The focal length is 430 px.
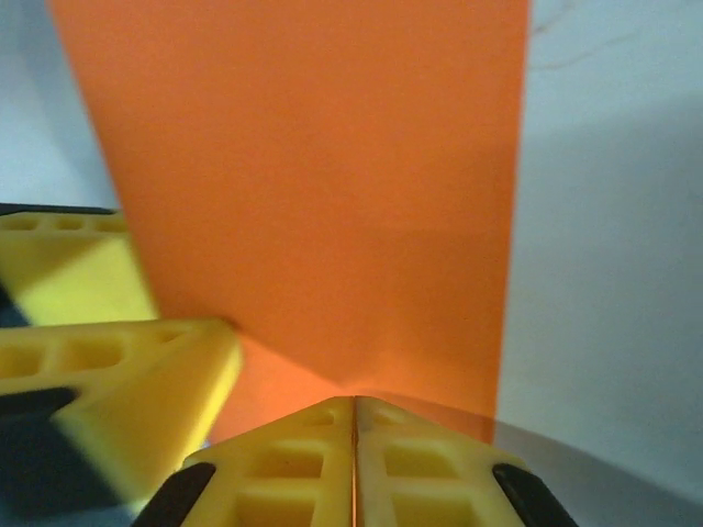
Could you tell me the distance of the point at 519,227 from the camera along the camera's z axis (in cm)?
6.5

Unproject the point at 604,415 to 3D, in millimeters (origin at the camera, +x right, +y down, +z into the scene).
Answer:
(40, 24, 68)

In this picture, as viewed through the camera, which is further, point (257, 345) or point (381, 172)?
point (257, 345)

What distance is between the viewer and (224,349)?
10.1 centimetres

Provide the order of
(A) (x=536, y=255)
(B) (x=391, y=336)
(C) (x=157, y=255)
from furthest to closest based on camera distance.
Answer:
1. (C) (x=157, y=255)
2. (B) (x=391, y=336)
3. (A) (x=536, y=255)

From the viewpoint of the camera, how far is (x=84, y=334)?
86mm

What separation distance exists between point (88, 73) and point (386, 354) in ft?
0.29

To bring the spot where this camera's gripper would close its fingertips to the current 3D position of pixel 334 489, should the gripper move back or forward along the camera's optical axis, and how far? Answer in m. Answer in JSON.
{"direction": "back", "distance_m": 0.036}

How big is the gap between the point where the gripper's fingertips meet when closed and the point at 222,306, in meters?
0.04

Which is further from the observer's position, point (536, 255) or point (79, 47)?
point (79, 47)

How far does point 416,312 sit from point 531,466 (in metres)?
0.04

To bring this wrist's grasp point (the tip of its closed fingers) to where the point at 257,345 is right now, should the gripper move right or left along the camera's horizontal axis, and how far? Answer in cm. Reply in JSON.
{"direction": "left", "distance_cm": 2.4}

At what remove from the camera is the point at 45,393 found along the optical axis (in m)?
0.07

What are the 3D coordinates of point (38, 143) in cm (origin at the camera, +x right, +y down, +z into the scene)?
(-16.1, -6.2, 22.1)

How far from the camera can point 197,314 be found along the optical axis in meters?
0.11

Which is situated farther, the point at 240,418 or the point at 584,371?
the point at 240,418

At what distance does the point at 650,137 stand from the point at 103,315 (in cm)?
14.3

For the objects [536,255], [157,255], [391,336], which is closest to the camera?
[536,255]

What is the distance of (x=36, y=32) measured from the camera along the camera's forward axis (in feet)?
0.53

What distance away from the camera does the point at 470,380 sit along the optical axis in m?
0.08

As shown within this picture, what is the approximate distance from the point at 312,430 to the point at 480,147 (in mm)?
54

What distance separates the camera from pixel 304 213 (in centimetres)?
8.5

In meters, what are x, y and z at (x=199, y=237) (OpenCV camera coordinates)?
(-0.034, -0.006, 0.099)

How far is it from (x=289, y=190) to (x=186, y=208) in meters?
0.03

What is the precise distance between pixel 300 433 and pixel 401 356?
2.6 cm

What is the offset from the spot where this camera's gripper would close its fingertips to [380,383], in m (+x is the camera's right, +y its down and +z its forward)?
(0.005, -0.007, 0.001)

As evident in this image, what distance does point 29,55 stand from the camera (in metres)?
0.18
